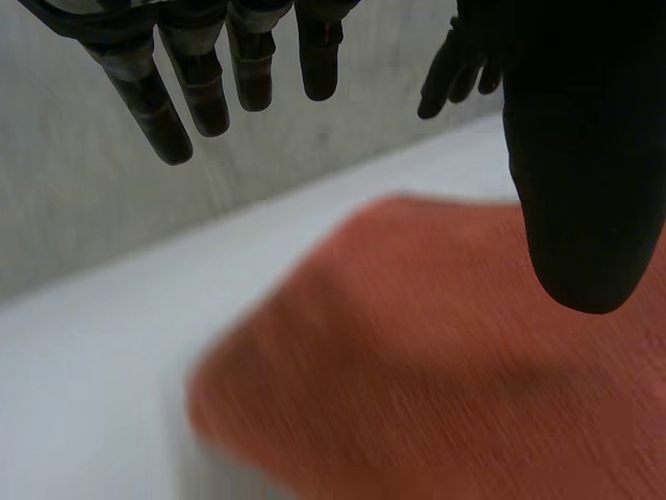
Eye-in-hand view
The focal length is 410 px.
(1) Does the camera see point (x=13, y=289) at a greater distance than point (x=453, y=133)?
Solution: No
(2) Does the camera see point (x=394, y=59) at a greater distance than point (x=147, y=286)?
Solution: Yes
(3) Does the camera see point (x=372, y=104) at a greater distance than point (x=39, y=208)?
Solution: Yes
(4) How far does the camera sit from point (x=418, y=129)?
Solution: ~79.8 cm
